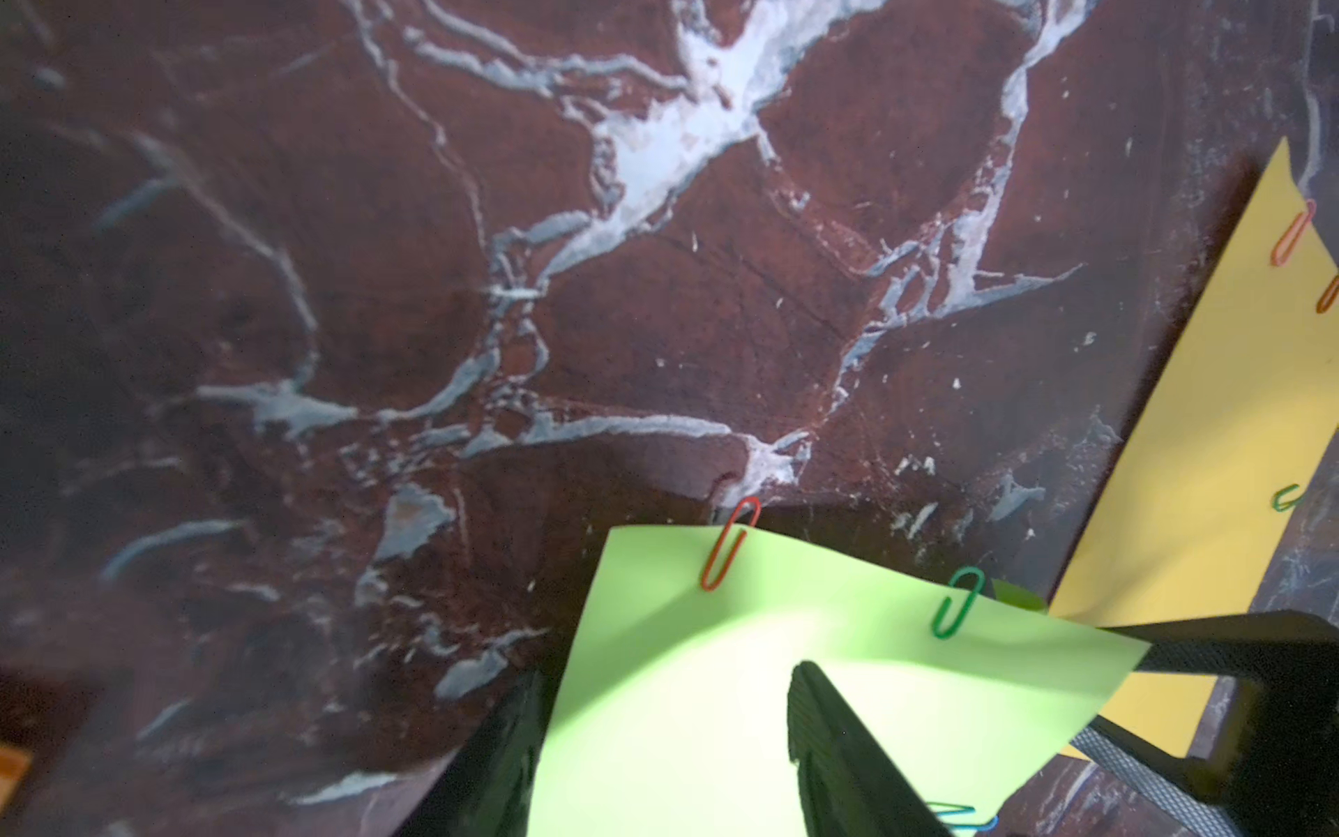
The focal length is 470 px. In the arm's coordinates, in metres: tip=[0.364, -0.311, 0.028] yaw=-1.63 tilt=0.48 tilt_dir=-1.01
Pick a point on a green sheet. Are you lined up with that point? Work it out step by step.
Green sheet: at (662, 757)
Where the gripper would land: (654, 656)
Error right in the picture ≈ 0.002 m
Error up in the picture ≈ -0.026 m
Picture right, in the arm's axes = (cos(yaw), sin(yaw)) = (cos(-1.63), sin(-1.63)) = (-0.059, -0.998)
Picture up, in the arm's axes = (-sin(yaw), cos(yaw)) = (0.998, -0.059)
Move = error right * picture right + error up * picture up = 0.002 * (-0.059, -0.998) + (-0.026) * (0.998, -0.059) = (-0.026, 0.000) m
Goal = tip + move = (0.364, -0.311) + (-0.026, 0.000) = (0.338, -0.311) m
Length of the move = sqrt((-0.026)^2 + 0.000^2) = 0.026 m
Lined up (within 0.02 m)? 0.026 >= 0.02, so no
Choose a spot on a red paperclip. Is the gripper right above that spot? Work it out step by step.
Red paperclip: at (746, 501)
Where the gripper would land: (654, 656)
Error right in the picture ≈ 0.024 m
Error up in the picture ≈ 0.028 m
Picture right, in the arm's axes = (cos(yaw), sin(yaw)) = (cos(-1.63), sin(-1.63)) = (-0.059, -0.998)
Picture up, in the arm's axes = (-sin(yaw), cos(yaw)) = (0.998, -0.059)
Move = error right * picture right + error up * picture up = 0.024 * (-0.059, -0.998) + 0.028 * (0.998, -0.059) = (0.027, -0.026) m
Goal = tip + move = (0.364, -0.311) + (0.027, -0.026) = (0.391, -0.337) m
Length of the move = sqrt(0.027^2 + (-0.026)^2) = 0.037 m
Lined up (within 0.02 m)? 0.037 >= 0.02, so no
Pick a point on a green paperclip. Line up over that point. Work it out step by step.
Green paperclip: at (941, 632)
Where the gripper would land: (654, 656)
Error right in the picture ≈ 0.080 m
Error up in the picture ≈ -0.011 m, ignoring height (the point only appears above the landing spot because of the viewpoint)
Picture right, in the arm's axes = (cos(yaw), sin(yaw)) = (cos(-1.63), sin(-1.63)) = (-0.059, -0.998)
Picture up, in the arm's axes = (-sin(yaw), cos(yaw)) = (0.998, -0.059)
Move = error right * picture right + error up * picture up = 0.080 * (-0.059, -0.998) + (-0.011) * (0.998, -0.059) = (-0.016, -0.079) m
Goal = tip + move = (0.364, -0.311) + (-0.016, -0.079) = (0.348, -0.390) m
Length of the move = sqrt((-0.016)^2 + (-0.079)^2) = 0.081 m
Lined up to begin with (within 0.02 m)? 0.081 >= 0.02, so no
